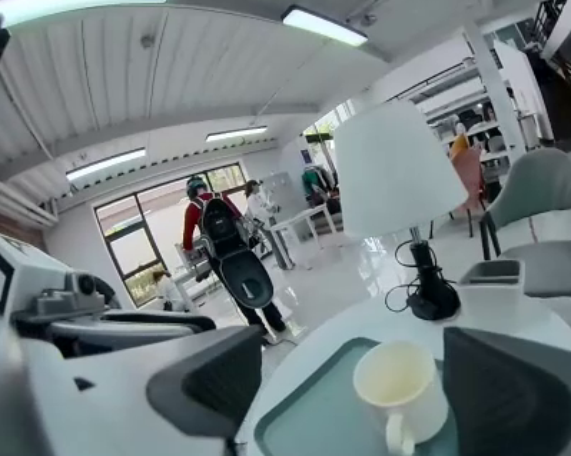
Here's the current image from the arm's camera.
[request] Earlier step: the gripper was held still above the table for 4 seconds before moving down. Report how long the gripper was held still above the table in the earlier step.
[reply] The gripper was held still for 4 seconds.
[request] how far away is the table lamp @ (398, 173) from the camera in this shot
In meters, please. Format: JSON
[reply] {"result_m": 0.24}
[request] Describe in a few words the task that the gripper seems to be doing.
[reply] Picking up or placing a mug
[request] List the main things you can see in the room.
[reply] There is a white mug, a green tray, a white round table, a lamp, chairs, people, windows and ceiling lights.
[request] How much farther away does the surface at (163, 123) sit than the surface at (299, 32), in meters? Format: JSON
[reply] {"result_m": 0.84}
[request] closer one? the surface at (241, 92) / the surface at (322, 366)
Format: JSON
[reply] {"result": "surface at (322, 366)"}
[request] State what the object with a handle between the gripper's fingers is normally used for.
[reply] It is a mug, normally used for holding drinks.
